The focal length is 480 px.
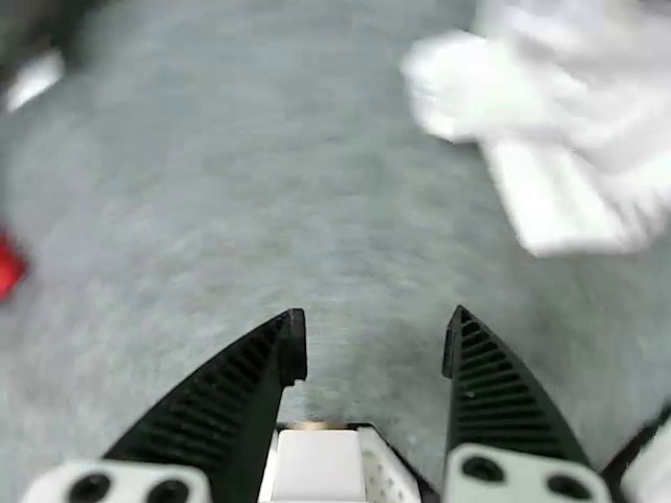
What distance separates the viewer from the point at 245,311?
0.811 feet

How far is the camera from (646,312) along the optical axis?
9.64 inches

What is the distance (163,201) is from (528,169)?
174 mm

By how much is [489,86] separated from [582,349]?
145 millimetres

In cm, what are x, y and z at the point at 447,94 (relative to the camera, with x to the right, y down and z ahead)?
(5.5, -6.7, 21.3)

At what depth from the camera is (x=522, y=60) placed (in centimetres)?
20.9

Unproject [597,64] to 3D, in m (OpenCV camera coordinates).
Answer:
(0.120, -0.080, 0.210)

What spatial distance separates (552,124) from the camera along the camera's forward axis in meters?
0.218

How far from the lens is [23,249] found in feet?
0.786

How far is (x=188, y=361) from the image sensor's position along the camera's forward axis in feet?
0.841

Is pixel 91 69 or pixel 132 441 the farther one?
pixel 91 69

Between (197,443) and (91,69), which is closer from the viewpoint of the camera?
(197,443)

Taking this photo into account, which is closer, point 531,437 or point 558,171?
point 531,437

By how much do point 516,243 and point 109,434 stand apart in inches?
9.64

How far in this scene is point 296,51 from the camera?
0.208m

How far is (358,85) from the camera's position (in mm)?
212

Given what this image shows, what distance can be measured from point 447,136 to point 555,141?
5.0 cm

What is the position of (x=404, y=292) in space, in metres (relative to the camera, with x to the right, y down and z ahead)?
(0.041, 0.024, 0.242)

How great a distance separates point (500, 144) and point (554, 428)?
0.162 m

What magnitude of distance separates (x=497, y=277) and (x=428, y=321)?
0.041 metres

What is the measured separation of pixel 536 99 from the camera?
0.702 ft
